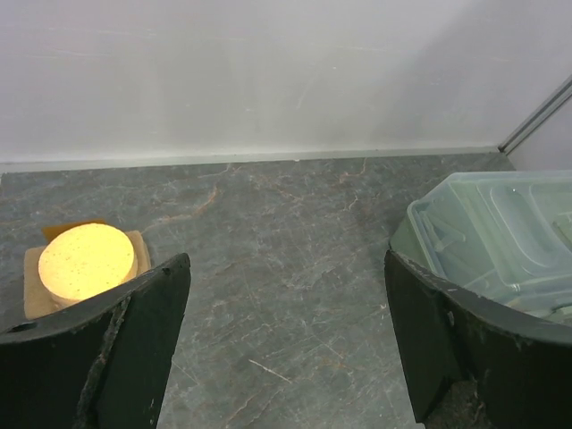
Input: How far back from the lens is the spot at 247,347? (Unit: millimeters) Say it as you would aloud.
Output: five hundred fourteen millimetres
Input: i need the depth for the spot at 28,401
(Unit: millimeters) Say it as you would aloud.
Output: sixty millimetres
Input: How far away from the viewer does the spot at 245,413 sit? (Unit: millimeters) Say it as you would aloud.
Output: four hundred sixty-eight millimetres
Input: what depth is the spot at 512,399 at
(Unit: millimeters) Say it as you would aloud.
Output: sixty-five millimetres
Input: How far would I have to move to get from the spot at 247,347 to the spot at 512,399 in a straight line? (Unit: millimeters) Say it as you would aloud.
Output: four hundred eighty-seven millimetres
